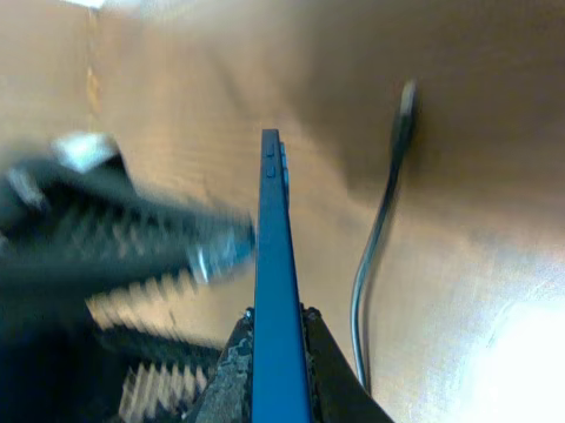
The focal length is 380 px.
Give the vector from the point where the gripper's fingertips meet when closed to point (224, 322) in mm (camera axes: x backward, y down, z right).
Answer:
(-266, 71, -52)

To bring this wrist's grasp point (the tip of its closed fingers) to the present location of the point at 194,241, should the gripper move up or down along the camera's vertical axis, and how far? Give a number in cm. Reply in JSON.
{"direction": "up", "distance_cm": 2.7}

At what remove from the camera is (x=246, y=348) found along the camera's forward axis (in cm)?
7.5

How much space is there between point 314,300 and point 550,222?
0.483ft

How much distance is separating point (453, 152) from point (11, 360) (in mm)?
190

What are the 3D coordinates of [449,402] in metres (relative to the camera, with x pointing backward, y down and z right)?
(-0.186, 0.092, 0.080)

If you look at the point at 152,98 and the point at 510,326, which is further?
the point at 152,98

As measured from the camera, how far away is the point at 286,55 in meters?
0.271

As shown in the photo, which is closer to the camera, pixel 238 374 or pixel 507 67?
pixel 238 374

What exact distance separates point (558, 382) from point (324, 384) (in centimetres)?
13.8

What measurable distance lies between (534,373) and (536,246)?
5.1cm

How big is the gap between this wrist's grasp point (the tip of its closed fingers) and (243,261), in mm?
23

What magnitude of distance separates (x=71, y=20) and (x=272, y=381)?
0.858m

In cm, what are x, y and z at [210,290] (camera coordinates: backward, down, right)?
(-38.1, 8.0, -7.3)

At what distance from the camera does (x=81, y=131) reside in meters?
0.739

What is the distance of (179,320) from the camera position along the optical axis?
0.448 metres

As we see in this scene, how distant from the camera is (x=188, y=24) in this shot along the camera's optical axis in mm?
396

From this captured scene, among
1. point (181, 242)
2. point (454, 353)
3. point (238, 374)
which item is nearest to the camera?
point (238, 374)

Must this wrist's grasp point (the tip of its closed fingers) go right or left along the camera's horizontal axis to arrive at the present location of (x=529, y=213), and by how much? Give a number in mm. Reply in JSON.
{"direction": "right", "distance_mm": 102}

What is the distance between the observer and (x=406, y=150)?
0.198m

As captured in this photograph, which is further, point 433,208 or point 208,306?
point 208,306

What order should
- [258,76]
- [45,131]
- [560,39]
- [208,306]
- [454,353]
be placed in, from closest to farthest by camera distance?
1. [560,39]
2. [454,353]
3. [258,76]
4. [208,306]
5. [45,131]

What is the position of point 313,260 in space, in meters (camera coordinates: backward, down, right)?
(-0.258, 0.033, 0.021)

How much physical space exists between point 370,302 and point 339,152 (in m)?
0.091

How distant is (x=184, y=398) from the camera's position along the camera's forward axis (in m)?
0.145

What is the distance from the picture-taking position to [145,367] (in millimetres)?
153

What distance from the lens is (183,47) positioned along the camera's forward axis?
40.9cm
